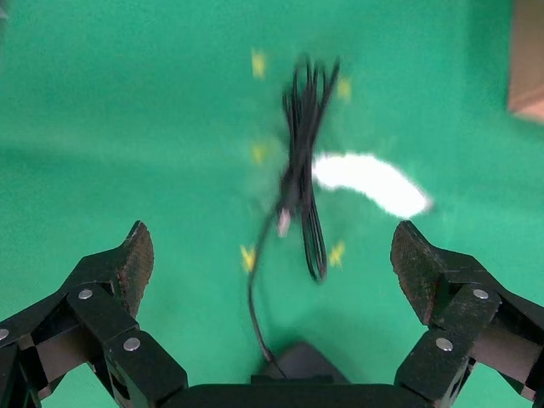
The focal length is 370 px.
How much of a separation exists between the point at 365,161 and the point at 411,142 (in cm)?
4.5

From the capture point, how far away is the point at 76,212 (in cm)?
24.0

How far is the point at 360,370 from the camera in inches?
10.81

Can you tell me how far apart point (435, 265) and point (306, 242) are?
0.16 metres

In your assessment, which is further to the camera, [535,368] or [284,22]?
[284,22]

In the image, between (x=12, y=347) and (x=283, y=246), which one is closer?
(x=12, y=347)

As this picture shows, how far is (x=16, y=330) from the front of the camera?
8.3 centimetres

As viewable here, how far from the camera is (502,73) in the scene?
1.111 feet

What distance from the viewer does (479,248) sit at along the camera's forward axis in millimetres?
311

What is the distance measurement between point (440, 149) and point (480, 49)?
0.335 feet

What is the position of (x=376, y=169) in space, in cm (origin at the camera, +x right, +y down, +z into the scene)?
(8.1, -2.7, 29.7)

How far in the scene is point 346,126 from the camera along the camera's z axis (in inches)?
11.64

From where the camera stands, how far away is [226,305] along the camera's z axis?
10.12 inches

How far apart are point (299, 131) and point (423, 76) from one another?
12.3 centimetres

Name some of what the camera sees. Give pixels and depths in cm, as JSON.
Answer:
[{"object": "mouse", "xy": [300, 361], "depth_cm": 25.9}]

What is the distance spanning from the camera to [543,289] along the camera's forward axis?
12.63 inches

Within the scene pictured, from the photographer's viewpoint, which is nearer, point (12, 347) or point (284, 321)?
point (12, 347)

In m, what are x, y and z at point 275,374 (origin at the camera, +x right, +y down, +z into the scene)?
(0.002, 0.119, 0.257)
